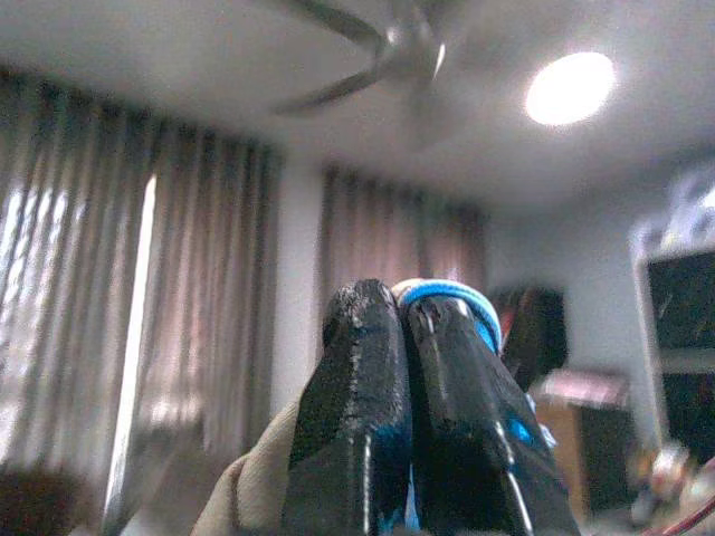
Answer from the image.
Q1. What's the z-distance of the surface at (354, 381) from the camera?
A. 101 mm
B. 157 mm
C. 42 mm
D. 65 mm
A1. D.

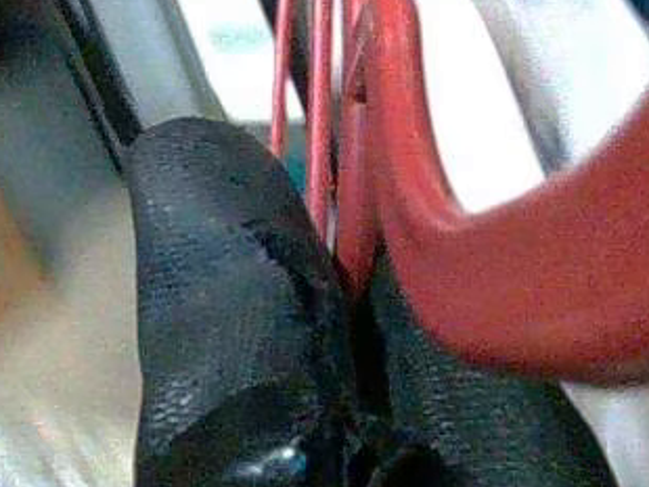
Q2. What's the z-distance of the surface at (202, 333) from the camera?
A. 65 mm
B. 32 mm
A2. A.

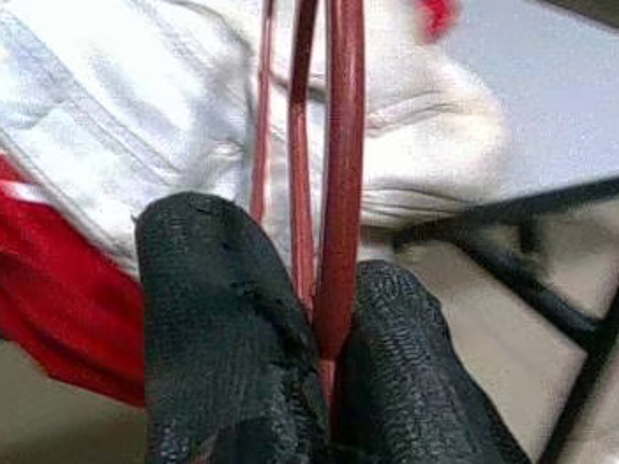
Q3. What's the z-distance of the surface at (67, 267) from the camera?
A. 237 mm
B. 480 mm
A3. A.

